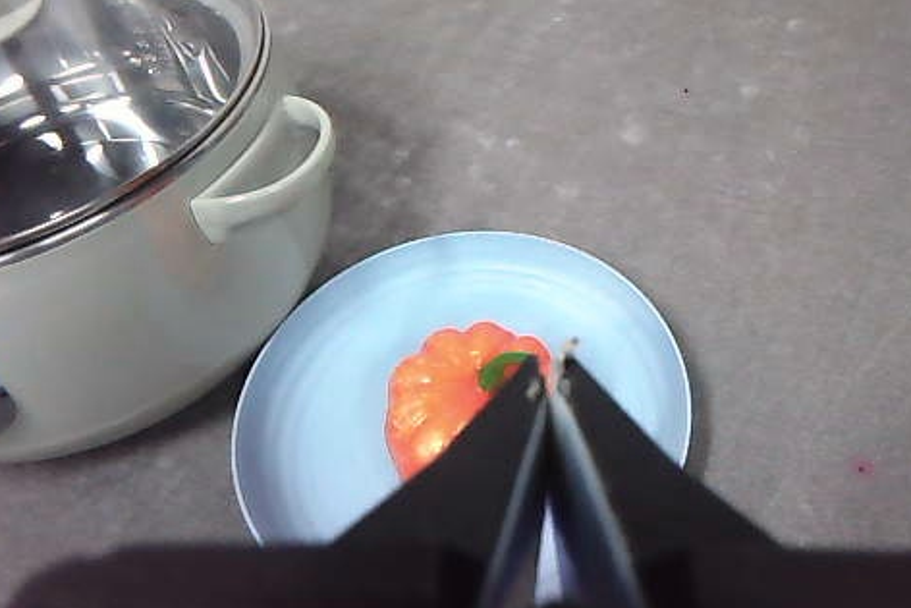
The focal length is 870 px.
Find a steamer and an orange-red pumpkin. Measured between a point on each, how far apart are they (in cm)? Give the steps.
Steamer: pixel (89, 311), depth ~ 32.7 cm
Orange-red pumpkin: pixel (441, 392), depth ~ 34.6 cm
Gap across the image ~ 13.3 cm
Depth gap = 34.6 - 32.7 = 1.9 cm
Distance = sqrt(gap across the image**2 + depth gap**2) = sqrt(13.3**2 + 1.9**2) = 13.4 cm
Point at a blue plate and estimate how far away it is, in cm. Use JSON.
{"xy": [332, 385], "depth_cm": 41.5}
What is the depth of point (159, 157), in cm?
48.2
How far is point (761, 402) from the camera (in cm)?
40.5
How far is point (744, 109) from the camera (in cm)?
55.0
